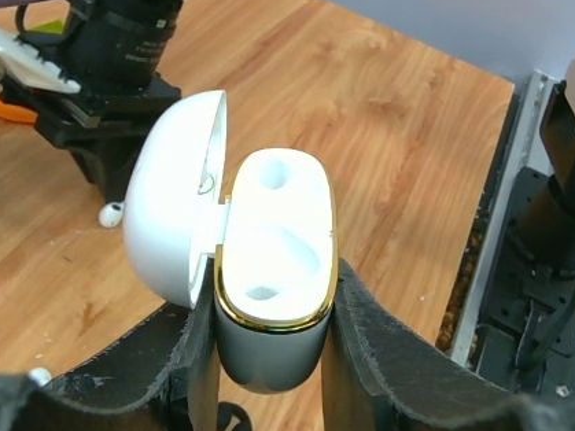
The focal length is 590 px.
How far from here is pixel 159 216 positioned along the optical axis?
0.314 feet

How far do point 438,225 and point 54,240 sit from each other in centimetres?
29.8

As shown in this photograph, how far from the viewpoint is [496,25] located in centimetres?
70.3

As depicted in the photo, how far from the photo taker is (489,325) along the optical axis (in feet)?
1.428

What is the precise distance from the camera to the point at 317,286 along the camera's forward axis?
10.8 centimetres

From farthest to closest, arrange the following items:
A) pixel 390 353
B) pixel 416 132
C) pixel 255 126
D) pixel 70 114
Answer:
pixel 416 132, pixel 255 126, pixel 70 114, pixel 390 353

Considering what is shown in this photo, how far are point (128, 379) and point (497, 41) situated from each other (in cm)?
73.2

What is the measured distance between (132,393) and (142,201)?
0.036 metres

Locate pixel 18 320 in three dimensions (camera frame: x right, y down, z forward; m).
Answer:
(-0.160, 0.062, 0.351)

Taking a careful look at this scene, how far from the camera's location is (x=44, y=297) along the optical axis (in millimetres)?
365

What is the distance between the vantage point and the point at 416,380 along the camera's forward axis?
0.079 metres

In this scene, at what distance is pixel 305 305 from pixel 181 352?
0.081 feet

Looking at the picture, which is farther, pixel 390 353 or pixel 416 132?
pixel 416 132

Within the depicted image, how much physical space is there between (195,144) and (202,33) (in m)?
0.529

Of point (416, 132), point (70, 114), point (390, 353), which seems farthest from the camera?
point (416, 132)

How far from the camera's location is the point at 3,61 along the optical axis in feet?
0.921

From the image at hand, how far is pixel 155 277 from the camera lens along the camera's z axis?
0.098 m

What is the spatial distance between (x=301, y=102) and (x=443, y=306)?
238 millimetres

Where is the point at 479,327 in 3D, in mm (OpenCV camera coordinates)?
(140, 82, 437)

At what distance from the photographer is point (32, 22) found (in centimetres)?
54.0

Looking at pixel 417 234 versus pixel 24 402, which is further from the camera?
pixel 417 234

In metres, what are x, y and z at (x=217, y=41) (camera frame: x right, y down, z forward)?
(-0.071, -0.176, 0.597)

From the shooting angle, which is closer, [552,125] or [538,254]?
[552,125]
